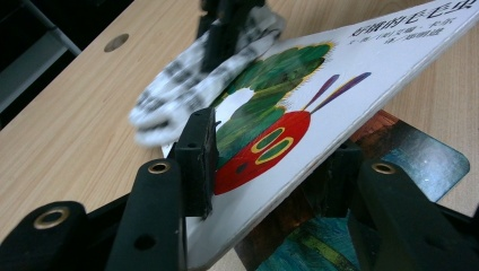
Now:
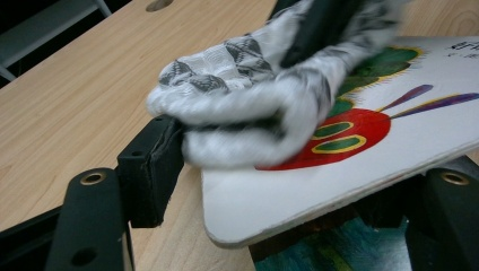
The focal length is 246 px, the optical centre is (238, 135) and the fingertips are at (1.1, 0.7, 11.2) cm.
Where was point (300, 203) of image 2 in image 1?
[246, 213]
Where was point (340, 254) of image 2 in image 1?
[322, 240]
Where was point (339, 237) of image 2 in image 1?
[317, 225]
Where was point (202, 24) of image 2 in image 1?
[158, 55]
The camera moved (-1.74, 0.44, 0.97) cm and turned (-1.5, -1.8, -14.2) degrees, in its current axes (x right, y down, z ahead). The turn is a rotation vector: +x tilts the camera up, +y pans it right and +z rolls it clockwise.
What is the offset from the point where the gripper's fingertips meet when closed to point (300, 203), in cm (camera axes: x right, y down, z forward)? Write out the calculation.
In image 1: (246, 213)
Lens distortion: small
Corrected for the turn = (246, 213) rotated by (1.5, 1.8, 14.2) degrees = (235, 207)
Parallax in x = 235 - 300 = -65 px
Pixels from centre = 235 - 238 = -3 px
Depth = (focal length * move right - pixels from centre * move ahead) / parallax = (246 * (-1.74) - (-3) * 0.97) / (-65) = (-428.04 - (-2.91)) / (-65) = -425.13 / (-65) = 6.5 cm
Right of the camera = (x - centre x) * depth / focal length = (300 - 238) * 6.5 / 246 = 1.6 cm
Down from the camera = (y - centre y) * depth / focal length = (203 - 135) * 6.5 / 246 = 1.8 cm
From the fingertips = (right, down, depth) - fingertips = (1.6, 1.8, 6.5) - (1.1, 0.7, 11.2) = (0.5, 1.1, -4.7) cm
Between the fingers? maybe
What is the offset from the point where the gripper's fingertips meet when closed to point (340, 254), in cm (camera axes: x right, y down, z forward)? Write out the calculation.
In image 1: (322, 240)
Lens distortion: small
Corrected for the turn = (322, 240) rotated by (1.5, 1.8, 14.2) degrees = (302, 252)
Parallax in x = 302 - 340 = -38 px
Pixels from centre = 302 - 238 = 64 px
Depth = (focal length * move right - pixels from centre * move ahead) / parallax = (246 * (-1.74) - 64 * 0.97) / (-38) = (-428.04 - 62.08) / (-38) = -490.12 / (-38) = 12.9 cm
Right of the camera ~ 5.4 cm
Down from the camera ~ 6.4 cm
From the fingertips = (right, down, depth) - fingertips = (5.4, 6.4, 12.9) - (1.1, 0.7, 11.2) = (4.3, 5.7, 1.7) cm
Between the fingers? no
